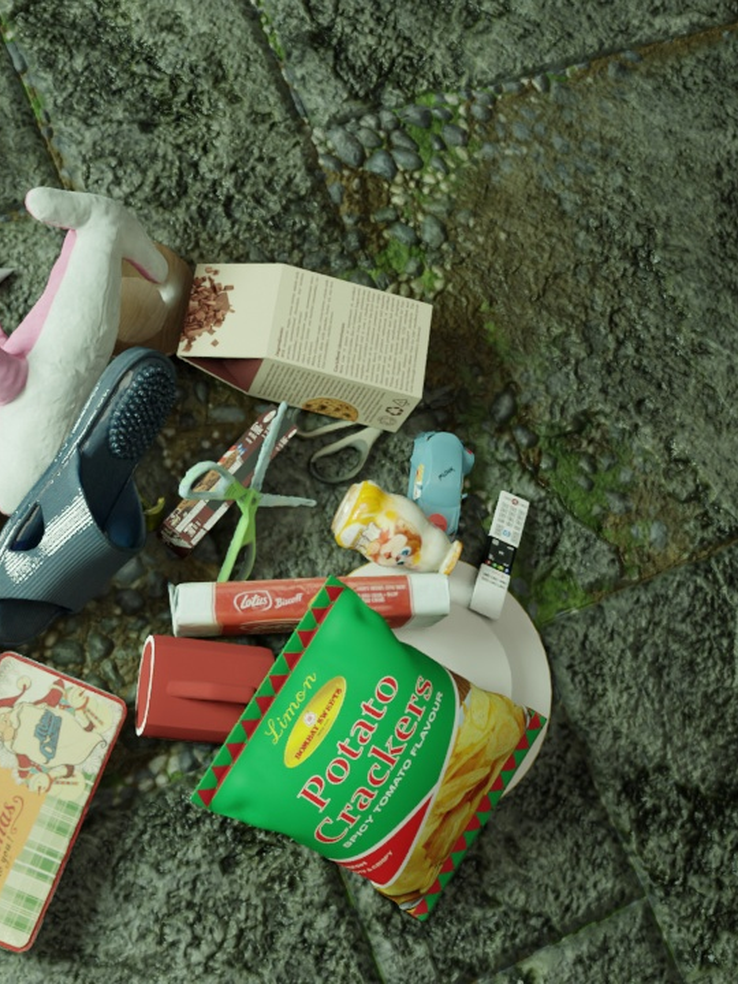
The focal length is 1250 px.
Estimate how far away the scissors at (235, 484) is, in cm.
103.4
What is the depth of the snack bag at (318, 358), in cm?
109.1
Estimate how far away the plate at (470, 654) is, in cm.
107.2
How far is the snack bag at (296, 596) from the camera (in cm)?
102.2
